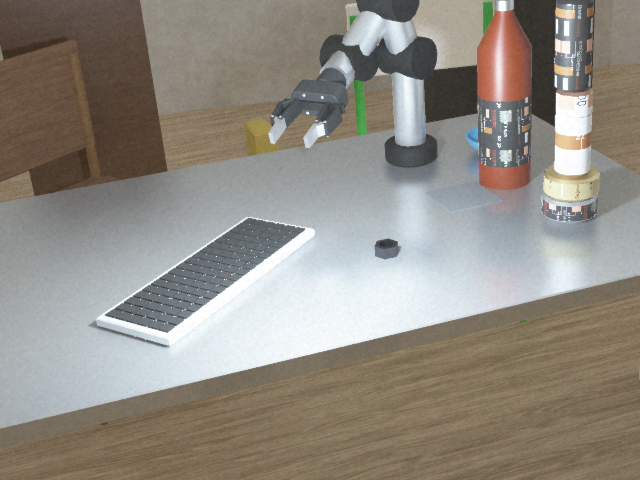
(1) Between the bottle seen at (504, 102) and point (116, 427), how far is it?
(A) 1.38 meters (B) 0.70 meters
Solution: (A)
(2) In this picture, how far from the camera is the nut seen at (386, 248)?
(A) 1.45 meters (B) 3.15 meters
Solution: (A)
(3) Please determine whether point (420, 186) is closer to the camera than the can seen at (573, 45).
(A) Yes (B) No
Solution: (B)
